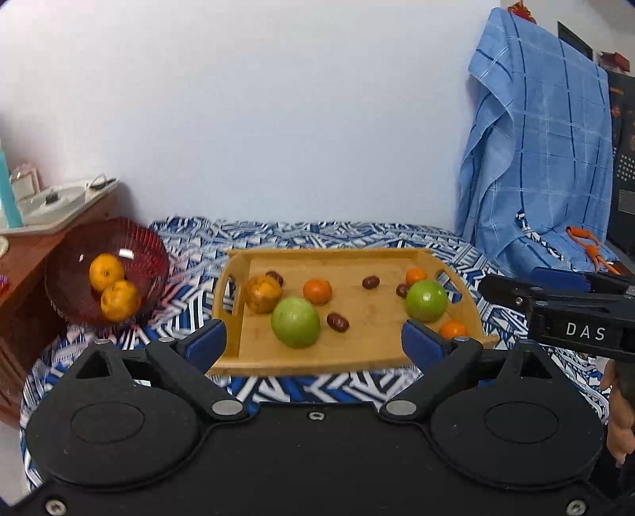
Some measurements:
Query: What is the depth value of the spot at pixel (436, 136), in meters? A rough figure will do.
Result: 0.71 m
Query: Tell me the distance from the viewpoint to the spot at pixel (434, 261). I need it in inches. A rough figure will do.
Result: 20 in
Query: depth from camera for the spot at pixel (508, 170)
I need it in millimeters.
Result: 648 mm
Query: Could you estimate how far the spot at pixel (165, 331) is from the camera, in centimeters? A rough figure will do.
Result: 36 cm
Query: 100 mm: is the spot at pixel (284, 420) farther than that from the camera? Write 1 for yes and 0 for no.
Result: 0
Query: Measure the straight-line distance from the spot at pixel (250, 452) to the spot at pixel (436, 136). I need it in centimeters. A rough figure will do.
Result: 82 cm
